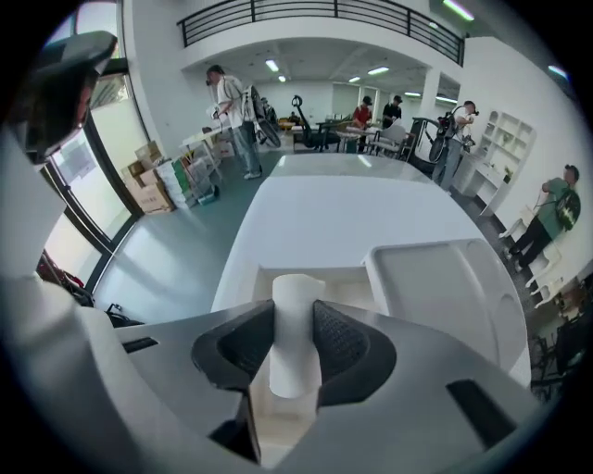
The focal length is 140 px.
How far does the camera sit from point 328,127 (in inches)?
62.87

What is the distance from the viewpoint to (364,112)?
1990 millimetres

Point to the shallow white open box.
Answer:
(357, 280)

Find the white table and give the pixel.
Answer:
(344, 204)
